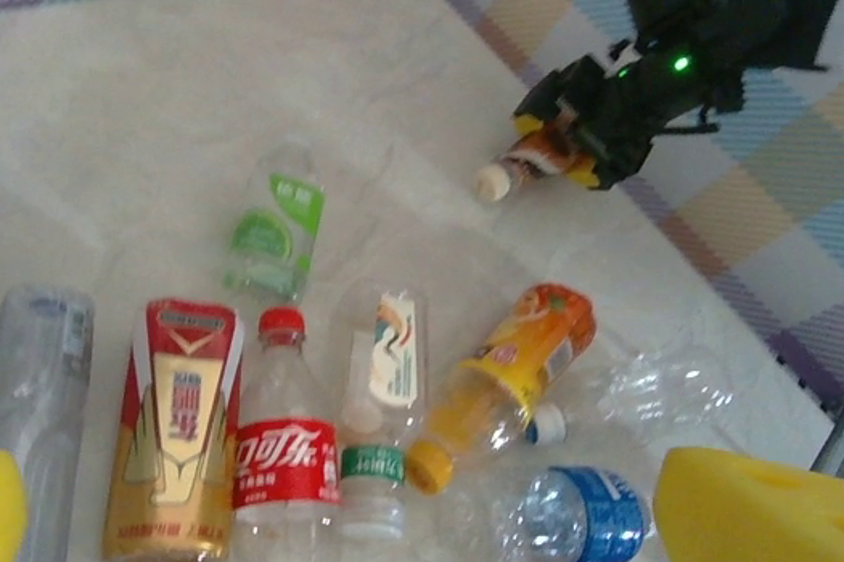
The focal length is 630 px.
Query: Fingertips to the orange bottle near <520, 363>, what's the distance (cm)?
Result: 37.0 cm
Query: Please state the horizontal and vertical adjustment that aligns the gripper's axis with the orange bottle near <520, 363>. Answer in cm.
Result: 12.9 cm to the right, then 19.3 cm down
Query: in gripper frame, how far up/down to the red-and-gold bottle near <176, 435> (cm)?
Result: 15.9 cm down
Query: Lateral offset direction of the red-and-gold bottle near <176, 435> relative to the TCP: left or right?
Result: Left
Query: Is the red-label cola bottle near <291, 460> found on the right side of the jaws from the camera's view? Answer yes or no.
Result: No
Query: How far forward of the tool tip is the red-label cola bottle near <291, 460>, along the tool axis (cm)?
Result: 18.9 cm
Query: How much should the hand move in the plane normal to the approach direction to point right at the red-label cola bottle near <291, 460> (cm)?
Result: 2.3 cm to the left, then 18.3 cm down
